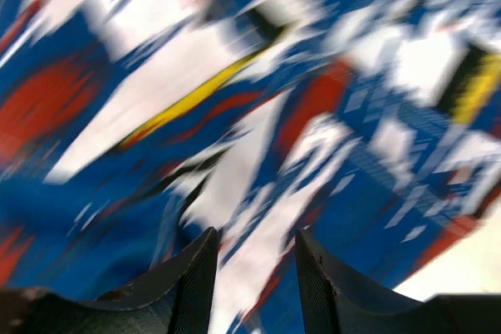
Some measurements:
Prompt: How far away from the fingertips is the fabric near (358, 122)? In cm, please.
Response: 11.4

